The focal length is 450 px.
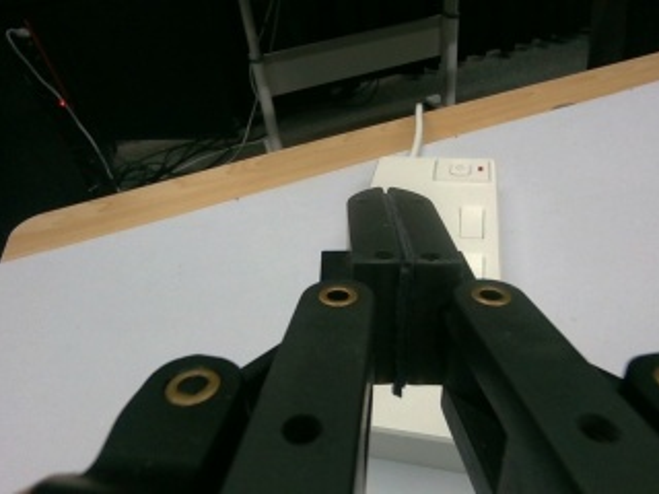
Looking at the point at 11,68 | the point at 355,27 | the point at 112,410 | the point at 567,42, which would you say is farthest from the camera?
the point at 567,42

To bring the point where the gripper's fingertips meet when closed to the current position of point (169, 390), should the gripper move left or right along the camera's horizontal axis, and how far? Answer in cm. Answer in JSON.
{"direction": "left", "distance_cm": 3.7}

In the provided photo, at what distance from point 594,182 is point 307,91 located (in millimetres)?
1980

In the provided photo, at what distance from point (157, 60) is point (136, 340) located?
1.797 meters

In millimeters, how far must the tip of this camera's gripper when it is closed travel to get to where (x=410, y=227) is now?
13

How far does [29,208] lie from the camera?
1.256 metres

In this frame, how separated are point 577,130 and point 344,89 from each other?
193.6 cm

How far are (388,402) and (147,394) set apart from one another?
14.4 centimetres

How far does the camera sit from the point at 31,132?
1.243 m

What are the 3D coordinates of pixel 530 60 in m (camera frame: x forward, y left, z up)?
(2.285, -1.057, 0.981)

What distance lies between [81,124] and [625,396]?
1944 mm

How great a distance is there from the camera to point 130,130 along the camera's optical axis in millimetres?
1915

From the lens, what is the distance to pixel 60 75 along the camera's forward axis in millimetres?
1741

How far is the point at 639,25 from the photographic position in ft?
3.825

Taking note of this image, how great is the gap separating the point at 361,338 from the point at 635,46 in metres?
1.528

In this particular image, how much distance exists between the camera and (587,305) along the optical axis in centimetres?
23.9

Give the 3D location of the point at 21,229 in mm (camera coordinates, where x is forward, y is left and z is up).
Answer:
(418, 278, 16)

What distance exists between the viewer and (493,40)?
229.0cm

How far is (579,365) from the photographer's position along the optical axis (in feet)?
0.194

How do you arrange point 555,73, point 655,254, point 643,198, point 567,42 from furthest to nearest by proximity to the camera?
1. point 567,42
2. point 555,73
3. point 643,198
4. point 655,254

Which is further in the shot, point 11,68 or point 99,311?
point 11,68

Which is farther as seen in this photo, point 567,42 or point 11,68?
point 567,42

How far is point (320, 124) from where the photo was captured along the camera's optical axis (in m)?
1.955

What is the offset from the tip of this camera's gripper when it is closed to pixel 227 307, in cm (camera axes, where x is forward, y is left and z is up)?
(16.6, 7.8, -3.5)

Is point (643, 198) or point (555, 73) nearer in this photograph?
point (643, 198)

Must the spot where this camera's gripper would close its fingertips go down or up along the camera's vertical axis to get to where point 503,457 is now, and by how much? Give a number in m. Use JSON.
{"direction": "down", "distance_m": 0.028}

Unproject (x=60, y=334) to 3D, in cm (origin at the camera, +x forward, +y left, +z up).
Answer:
(27.9, 16.3, -5.3)
